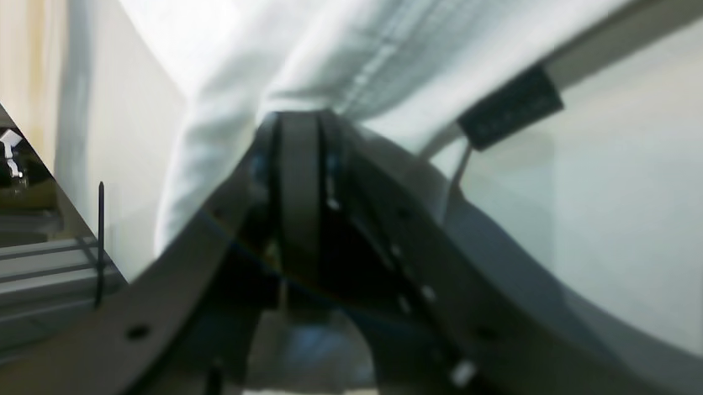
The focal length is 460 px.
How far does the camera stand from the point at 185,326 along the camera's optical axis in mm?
61

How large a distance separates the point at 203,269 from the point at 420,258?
0.111 feet

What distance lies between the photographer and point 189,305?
0.064 m

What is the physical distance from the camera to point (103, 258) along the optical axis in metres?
0.298

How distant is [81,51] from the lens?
1.015ft

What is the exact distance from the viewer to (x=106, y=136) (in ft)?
0.922

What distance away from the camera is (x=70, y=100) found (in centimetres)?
33.7

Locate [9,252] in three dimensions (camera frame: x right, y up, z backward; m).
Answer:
(-0.228, -0.036, -0.302)

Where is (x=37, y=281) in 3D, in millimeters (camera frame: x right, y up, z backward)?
(-195, -52, -283)

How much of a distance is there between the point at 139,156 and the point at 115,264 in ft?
0.287

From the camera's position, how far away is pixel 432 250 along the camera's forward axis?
77 millimetres

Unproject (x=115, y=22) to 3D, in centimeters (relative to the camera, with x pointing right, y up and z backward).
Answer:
(-13.8, 10.2, -25.9)

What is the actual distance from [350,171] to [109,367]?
5.7cm

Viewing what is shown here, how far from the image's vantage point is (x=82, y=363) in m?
0.054

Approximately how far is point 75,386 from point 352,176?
6.0 cm

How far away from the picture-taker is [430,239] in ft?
0.261

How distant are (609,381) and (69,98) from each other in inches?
15.10
